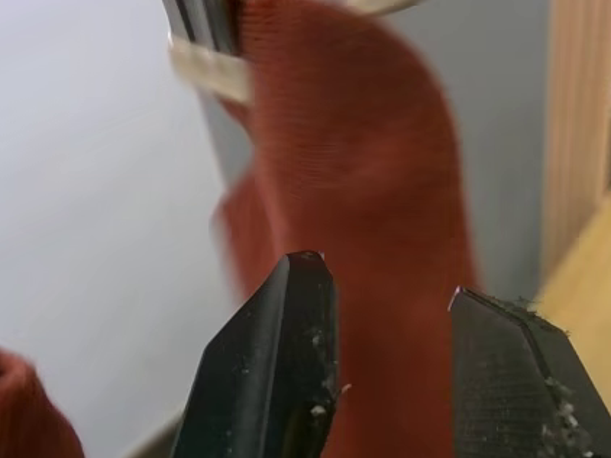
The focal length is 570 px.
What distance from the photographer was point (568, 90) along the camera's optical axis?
1.284ft

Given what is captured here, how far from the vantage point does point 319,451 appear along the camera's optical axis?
0.064 m

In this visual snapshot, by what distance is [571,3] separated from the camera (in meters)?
0.368

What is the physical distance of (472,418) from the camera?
79 mm

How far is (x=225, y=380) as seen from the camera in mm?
67

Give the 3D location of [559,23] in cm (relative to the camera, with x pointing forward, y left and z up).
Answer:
(37.3, -17.0, 13.7)

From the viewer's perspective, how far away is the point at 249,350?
0.070 metres

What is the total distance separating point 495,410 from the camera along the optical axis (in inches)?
2.87

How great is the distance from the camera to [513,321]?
78 mm

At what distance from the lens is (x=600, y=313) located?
0.295 m

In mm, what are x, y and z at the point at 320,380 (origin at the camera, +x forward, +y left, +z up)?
(67, -2, -18)

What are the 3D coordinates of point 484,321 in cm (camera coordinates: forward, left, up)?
(8.6, -2.8, -1.4)
